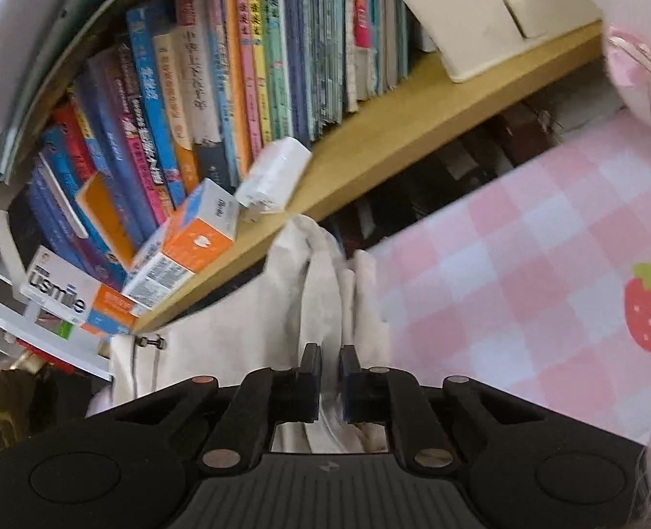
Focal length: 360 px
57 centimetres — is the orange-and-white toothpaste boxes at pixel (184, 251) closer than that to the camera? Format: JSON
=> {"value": true}
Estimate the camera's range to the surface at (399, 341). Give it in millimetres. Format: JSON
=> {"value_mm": 184}
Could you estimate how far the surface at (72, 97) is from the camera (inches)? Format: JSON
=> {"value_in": 8.9}
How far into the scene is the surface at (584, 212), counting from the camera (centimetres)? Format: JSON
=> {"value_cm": 14.2}
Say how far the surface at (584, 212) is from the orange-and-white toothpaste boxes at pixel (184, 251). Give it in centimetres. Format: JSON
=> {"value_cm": 28.6}
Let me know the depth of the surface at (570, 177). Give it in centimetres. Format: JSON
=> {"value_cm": 15.5}
